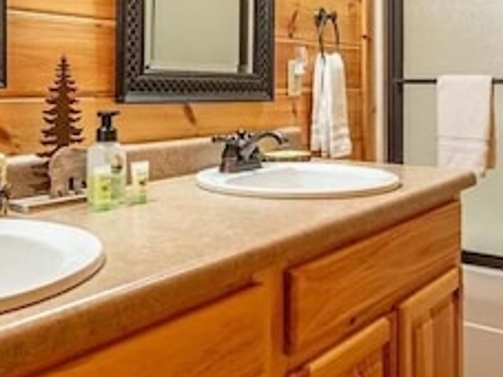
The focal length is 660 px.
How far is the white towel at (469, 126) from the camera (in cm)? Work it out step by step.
Edge pixels: (479, 74), (478, 178)
Real size ≈ 35.4 cm
Size in pixels = √((479 − 478)² + (178 − 74)²) = 104 px
Depth = focal length × real size / size in pixels = 660 × 35.4 / 104 = 224.7 cm
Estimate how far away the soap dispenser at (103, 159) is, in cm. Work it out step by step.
Edge pixels: (106, 109), (106, 209)
Real size ≈ 18.5 cm
Size in pixels = 209 − 109 = 100 px
Depth = focal length × real size / size in pixels = 660 × 18.5 / 100 = 122.1 cm
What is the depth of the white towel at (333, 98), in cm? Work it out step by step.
Edge pixels: (322, 52), (332, 158)
Real size ≈ 34.1 cm
Size in pixels = √((332 − 322)² + (158 − 52)²) = 106 px
Depth = focal length × real size / size in pixels = 660 × 34.1 / 106 = 212.3 cm
